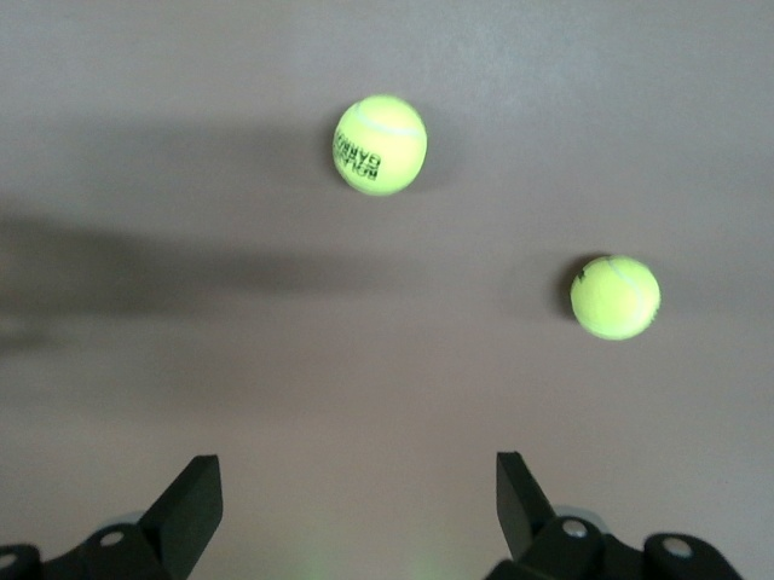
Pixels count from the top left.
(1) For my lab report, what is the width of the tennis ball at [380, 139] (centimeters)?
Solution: About 6.5 cm, judging by the image.
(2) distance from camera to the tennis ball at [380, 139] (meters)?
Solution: The camera is 0.313 m from the tennis ball at [380, 139].
